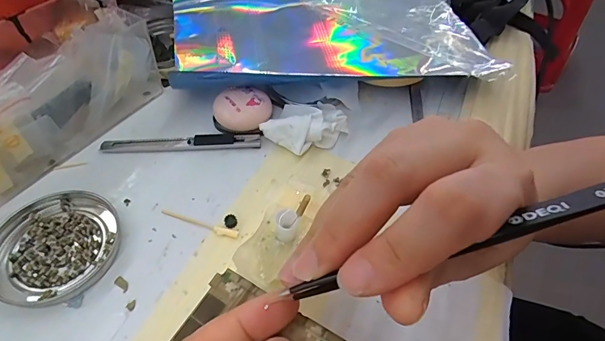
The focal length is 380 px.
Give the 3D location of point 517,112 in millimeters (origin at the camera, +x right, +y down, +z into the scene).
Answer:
(203, -55, 359)

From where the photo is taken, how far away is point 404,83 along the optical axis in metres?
0.37

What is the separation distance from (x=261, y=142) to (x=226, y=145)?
28 millimetres

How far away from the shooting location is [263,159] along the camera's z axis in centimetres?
30.8

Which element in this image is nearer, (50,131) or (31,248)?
(31,248)

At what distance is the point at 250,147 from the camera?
12.26 inches

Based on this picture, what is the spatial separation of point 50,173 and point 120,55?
0.346 ft

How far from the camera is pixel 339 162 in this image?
30.6 centimetres

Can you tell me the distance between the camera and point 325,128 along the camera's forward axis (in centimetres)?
30.7

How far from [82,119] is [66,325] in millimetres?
158

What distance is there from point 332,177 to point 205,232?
4.09 inches

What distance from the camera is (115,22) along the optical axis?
1.043 ft

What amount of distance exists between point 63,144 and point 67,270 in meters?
0.11

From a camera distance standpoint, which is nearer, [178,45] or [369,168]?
[369,168]

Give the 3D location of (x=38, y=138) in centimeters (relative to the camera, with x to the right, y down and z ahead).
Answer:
(-19.0, -2.3, 27.4)

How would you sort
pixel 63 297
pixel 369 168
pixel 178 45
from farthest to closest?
pixel 178 45 → pixel 63 297 → pixel 369 168

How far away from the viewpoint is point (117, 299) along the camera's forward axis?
9.09 inches

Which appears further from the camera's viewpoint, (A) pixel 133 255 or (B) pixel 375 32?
(B) pixel 375 32

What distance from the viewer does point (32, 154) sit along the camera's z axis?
0.28 meters

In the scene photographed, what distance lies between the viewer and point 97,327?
8.68 inches

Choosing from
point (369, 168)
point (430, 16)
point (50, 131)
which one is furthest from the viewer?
point (430, 16)

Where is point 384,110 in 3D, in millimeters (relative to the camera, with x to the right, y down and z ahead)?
(77, -56, 354)

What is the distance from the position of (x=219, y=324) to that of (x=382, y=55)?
0.31 m
